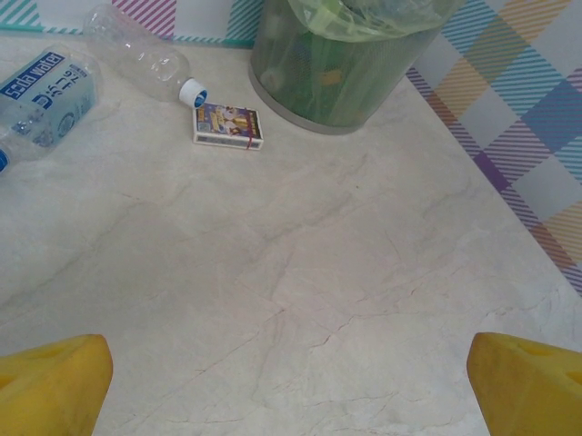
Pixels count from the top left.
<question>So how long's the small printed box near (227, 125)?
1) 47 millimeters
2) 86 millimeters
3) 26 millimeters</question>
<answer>2) 86 millimeters</answer>
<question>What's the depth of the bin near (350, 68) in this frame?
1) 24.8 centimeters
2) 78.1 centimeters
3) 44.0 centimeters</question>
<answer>3) 44.0 centimeters</answer>
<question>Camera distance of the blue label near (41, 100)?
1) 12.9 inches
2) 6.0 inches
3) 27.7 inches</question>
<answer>1) 12.9 inches</answer>
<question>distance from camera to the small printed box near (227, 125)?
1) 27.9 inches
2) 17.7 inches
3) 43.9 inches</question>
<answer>2) 17.7 inches</answer>
